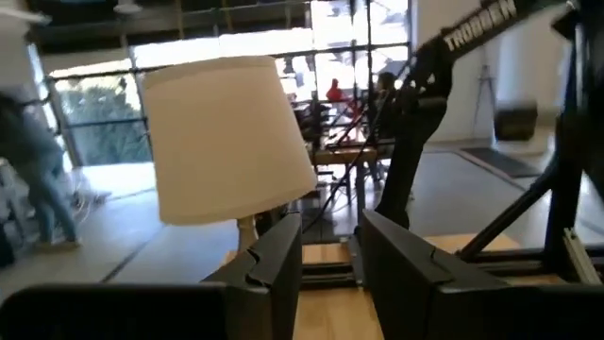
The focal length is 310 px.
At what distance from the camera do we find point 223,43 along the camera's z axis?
4.07m

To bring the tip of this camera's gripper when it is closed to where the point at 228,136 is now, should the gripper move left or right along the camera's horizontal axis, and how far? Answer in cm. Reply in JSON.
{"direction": "left", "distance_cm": 10.8}

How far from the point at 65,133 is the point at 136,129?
3.492 ft

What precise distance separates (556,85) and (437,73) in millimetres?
4704

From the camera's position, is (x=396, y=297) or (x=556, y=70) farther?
(x=556, y=70)

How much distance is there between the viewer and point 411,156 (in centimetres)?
52.9

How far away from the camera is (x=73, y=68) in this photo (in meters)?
4.23

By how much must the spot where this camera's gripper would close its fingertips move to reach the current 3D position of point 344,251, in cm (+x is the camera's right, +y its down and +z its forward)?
(9.8, 19.0, 70.0)

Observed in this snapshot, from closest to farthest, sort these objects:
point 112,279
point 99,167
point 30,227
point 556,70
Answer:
1. point 112,279
2. point 30,227
3. point 556,70
4. point 99,167

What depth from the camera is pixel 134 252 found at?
2634 mm

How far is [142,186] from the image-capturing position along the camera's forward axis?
4.33 meters

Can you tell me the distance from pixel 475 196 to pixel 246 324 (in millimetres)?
3588

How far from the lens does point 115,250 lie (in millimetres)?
2697

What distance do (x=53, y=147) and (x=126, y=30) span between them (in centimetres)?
220.5

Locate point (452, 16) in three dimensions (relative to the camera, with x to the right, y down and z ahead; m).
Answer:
(2.069, -2.174, 4.215)

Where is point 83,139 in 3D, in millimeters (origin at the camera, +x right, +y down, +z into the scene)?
(-3312, -501, 4543)

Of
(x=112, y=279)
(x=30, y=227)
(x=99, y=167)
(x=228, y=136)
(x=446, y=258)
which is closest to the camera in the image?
(x=446, y=258)

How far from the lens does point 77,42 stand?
13.541 ft

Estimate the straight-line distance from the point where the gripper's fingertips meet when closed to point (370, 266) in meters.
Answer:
0.02

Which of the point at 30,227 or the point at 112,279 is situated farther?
the point at 30,227

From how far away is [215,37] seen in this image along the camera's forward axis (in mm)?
4051

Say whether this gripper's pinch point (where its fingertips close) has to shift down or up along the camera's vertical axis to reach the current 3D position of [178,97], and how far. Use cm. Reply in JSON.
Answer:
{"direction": "up", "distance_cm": 11.6}

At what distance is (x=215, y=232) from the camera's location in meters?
2.88

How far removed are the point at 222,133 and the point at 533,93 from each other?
4.92 meters

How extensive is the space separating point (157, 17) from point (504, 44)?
15.233 feet

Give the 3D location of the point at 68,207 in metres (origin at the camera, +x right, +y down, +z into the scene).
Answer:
(-2.180, 0.320, 2.796)

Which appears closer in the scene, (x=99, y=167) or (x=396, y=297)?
(x=396, y=297)
